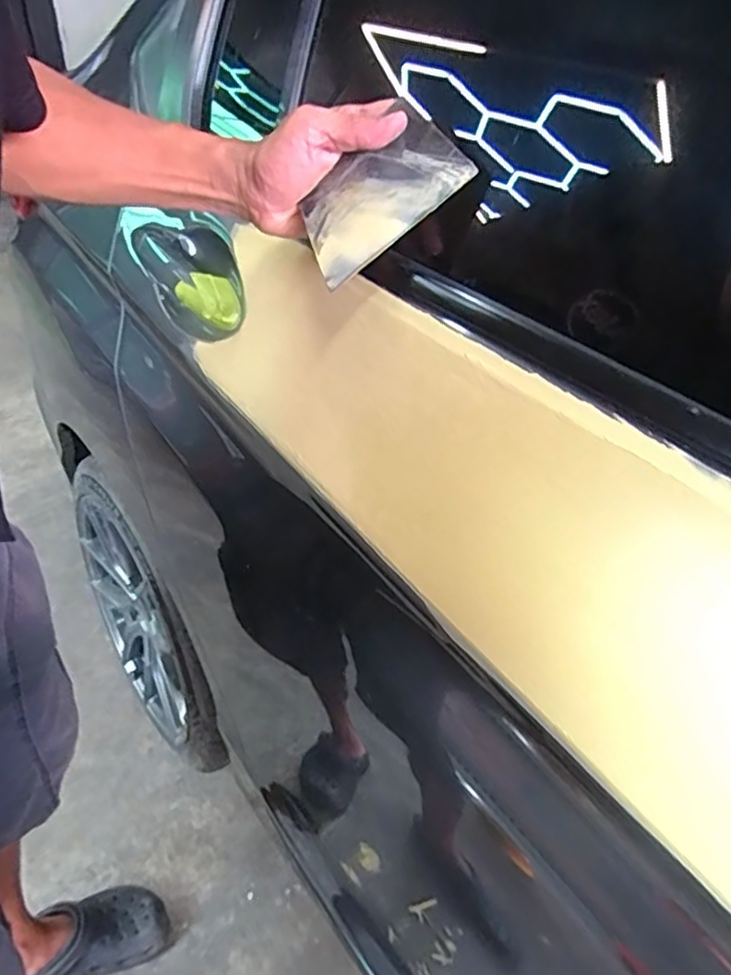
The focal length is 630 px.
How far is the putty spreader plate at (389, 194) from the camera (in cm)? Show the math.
Edge pixels: (318, 266), (448, 136)
Real size ≈ 12.7 cm
Apparent size = √((448 - 318)² + (266 - 136)²) = 184 px
Depth = focal length · real size / apparent size = 630 · 12.7 / 184 = 43.5 cm
